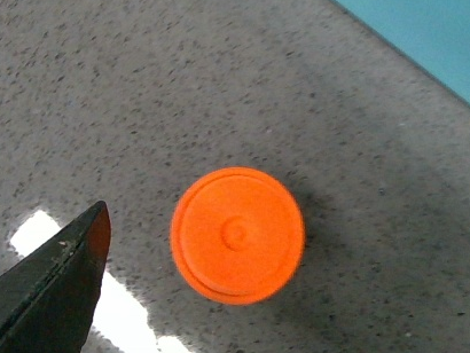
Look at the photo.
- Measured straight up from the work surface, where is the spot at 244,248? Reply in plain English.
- Its height is 0.080 m.
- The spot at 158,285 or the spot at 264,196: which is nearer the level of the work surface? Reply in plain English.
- It's the spot at 158,285.
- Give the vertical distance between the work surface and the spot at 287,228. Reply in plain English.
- It's 0.079 m up.
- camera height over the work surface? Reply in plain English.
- The camera is at 0.237 m.
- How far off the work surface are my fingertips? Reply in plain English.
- The drop is 0.135 m.
